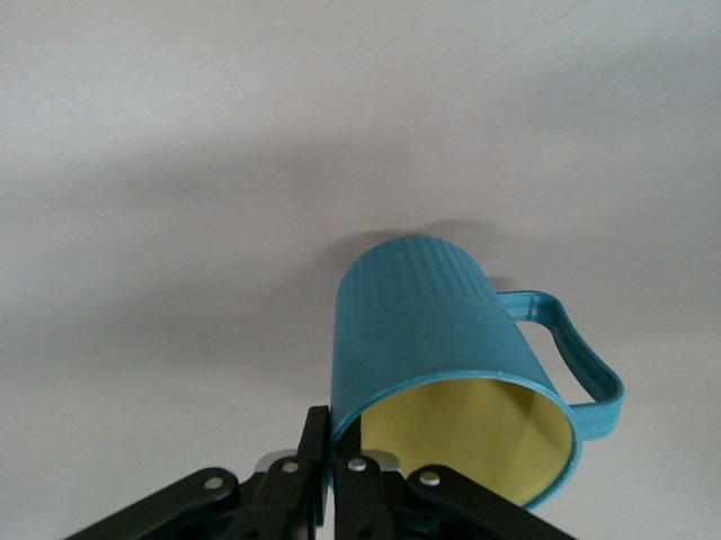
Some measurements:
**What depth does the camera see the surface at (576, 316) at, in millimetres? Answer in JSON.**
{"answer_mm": 250}

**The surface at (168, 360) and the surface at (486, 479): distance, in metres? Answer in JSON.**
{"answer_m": 0.212}

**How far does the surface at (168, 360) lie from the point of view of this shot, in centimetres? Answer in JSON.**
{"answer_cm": 28.3}

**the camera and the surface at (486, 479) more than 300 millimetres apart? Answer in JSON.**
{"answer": false}

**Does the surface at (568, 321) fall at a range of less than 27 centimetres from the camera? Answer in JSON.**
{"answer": true}

